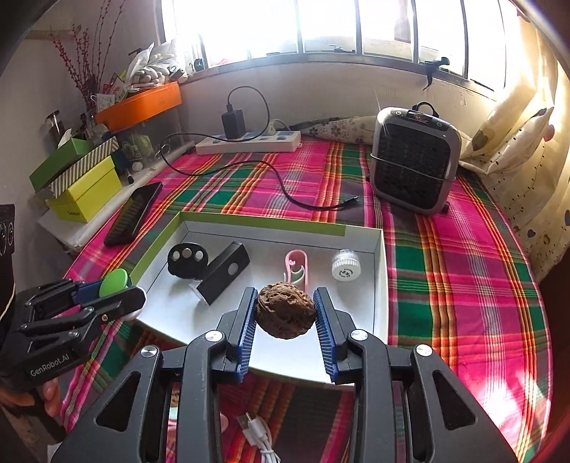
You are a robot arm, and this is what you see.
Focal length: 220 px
Looking at the surface at <313, 119> and the brown walnut at <286, 313>, the camera sits closer to the brown walnut at <286, 313>.
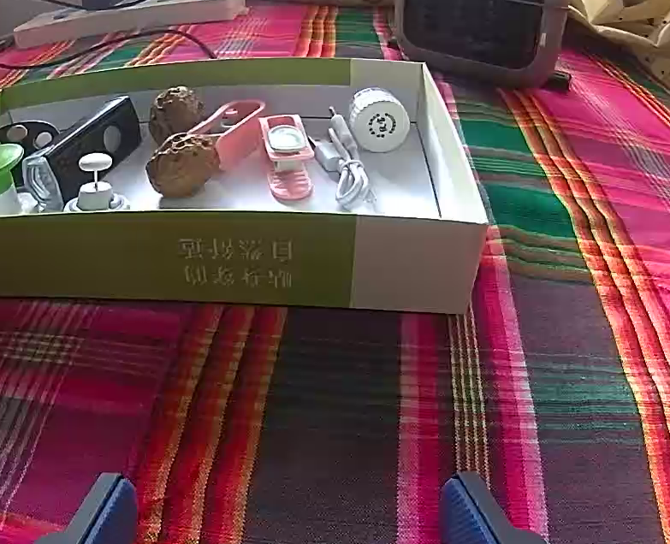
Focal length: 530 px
Looking at the surface at <196, 24> and the surface at <342, 162>, the camera sits closer to the surface at <342, 162>.
